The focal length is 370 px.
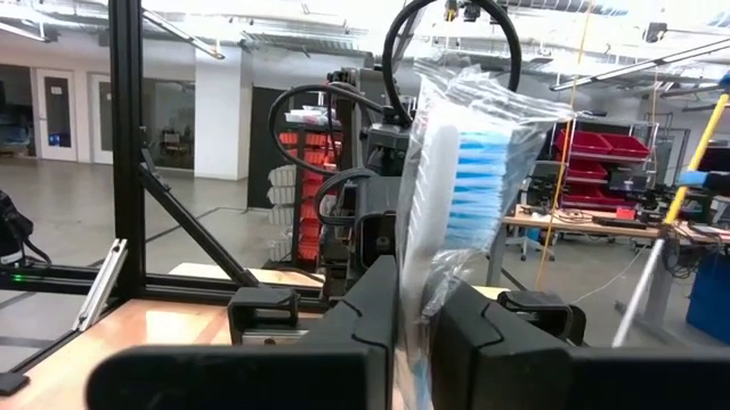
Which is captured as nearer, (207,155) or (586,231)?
(586,231)

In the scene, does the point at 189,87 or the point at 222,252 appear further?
the point at 189,87

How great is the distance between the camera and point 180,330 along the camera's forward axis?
1.823 feet

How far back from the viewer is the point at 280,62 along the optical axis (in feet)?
17.10

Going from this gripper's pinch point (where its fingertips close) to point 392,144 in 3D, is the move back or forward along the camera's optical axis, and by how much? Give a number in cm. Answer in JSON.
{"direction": "forward", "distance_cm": 14.2}

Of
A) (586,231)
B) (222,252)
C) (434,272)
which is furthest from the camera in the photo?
(586,231)

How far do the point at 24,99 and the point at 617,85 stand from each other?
25.847ft

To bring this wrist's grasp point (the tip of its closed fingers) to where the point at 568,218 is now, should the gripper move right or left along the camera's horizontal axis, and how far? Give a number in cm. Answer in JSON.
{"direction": "right", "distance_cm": 130.7}

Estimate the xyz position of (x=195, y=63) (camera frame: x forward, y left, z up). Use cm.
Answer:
(520.3, 244.5, 205.6)

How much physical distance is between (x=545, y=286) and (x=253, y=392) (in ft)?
11.69

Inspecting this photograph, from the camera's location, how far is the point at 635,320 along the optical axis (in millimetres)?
2694

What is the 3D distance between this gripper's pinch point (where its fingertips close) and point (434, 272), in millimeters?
35

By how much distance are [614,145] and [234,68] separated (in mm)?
5252

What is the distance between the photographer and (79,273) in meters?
0.66

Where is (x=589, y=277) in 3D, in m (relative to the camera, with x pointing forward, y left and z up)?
(3.483, -2.131, -0.677)

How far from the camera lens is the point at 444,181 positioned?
7.1 centimetres

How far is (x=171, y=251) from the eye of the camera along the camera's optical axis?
3.18 m

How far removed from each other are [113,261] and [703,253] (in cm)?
328.0

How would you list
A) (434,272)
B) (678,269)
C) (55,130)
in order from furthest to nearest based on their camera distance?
1. (55,130)
2. (678,269)
3. (434,272)

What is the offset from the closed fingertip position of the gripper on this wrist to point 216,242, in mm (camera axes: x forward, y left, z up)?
(517, 268, -42)

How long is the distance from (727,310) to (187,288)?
10.905ft

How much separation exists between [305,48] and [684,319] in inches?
199.95

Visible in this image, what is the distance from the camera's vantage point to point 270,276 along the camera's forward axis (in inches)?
29.14

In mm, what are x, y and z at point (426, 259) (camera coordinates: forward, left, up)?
(74, -12, -11)

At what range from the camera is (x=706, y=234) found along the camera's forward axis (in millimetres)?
2254

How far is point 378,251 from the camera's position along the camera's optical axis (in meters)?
0.22
